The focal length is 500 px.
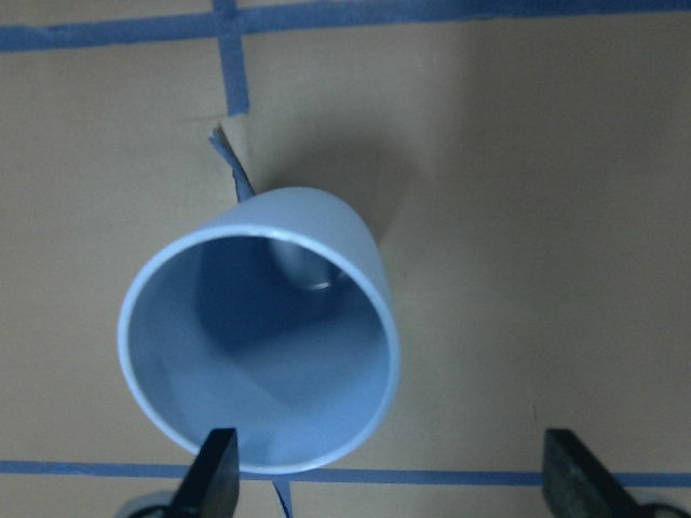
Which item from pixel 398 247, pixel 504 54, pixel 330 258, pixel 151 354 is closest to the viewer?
pixel 330 258

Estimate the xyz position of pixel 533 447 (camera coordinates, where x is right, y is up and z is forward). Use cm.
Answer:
(10.0, -10.0, 26.9)

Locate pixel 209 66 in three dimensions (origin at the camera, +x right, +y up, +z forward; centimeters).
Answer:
(-5.9, 8.2, 21.2)

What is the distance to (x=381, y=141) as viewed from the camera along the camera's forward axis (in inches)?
8.58

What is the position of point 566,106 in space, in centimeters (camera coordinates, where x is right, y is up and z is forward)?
(9.1, 6.4, 20.8)

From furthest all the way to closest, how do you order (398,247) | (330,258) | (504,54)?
(398,247) → (504,54) → (330,258)

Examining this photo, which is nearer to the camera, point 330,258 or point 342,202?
point 330,258

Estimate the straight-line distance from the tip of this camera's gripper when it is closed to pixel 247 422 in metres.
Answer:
0.046

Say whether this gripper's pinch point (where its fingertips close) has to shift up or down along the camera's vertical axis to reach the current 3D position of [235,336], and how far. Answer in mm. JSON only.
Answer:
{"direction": "up", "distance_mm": 27}

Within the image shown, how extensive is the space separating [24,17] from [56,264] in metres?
0.112

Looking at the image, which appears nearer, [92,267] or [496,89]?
[496,89]

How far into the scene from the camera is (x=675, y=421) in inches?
10.14

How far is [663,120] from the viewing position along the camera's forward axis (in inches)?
8.18

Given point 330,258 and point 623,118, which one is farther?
point 623,118

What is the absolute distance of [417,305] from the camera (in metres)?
0.244

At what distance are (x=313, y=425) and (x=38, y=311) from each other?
7.10 inches

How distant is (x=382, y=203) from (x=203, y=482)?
145mm

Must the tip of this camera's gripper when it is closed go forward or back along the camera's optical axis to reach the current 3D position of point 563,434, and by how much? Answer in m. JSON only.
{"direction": "back", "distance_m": 0.022}

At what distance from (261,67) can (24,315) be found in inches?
7.05

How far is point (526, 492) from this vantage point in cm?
28.0

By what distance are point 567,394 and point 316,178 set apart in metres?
0.167

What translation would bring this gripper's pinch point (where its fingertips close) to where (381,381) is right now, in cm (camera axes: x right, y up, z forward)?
(-0.3, 2.2, -1.1)

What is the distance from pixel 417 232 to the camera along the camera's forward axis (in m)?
0.231

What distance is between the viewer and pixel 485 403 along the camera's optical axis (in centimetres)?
26.1

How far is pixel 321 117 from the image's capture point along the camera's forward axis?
0.709ft

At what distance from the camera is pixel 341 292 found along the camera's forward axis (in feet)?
0.774

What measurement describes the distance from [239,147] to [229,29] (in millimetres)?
48
